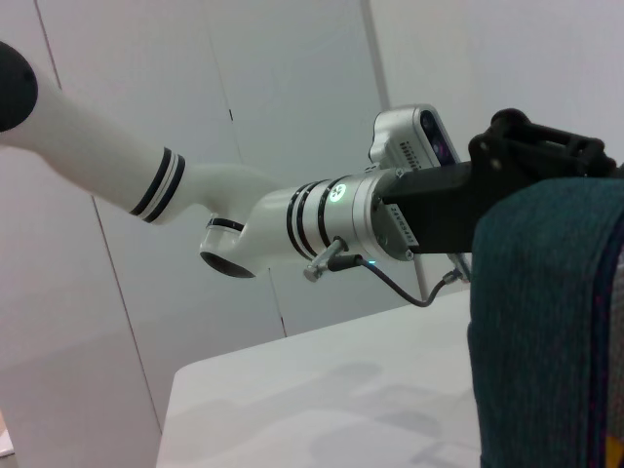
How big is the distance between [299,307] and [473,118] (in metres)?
0.625

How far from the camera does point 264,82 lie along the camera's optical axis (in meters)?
1.284

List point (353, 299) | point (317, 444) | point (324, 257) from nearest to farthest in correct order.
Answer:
point (324, 257), point (317, 444), point (353, 299)

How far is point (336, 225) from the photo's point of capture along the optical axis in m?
0.362

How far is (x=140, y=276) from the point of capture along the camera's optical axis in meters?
1.344

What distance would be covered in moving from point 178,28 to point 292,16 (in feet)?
0.788

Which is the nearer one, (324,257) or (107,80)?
(324,257)

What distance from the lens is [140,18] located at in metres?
1.248

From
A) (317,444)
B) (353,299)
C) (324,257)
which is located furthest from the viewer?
(353,299)

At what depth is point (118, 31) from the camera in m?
1.250

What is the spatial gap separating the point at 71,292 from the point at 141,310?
157mm

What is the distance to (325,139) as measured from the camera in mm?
1311

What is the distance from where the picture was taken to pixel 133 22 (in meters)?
1.249

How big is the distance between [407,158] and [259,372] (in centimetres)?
30.2

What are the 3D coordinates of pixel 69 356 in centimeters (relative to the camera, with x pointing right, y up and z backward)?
(-57.1, -27.6, -136.5)

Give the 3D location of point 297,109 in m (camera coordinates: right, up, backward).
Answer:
(-0.046, 0.277, -1.297)

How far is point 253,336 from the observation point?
4.562 feet

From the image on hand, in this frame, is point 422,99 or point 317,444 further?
point 422,99

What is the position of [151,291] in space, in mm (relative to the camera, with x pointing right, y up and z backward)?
(-382, -126, -1352)

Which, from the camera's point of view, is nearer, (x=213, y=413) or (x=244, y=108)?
(x=213, y=413)

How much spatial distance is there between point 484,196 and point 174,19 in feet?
3.685

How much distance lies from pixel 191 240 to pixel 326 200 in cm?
100.6

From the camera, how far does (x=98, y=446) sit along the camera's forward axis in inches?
55.83
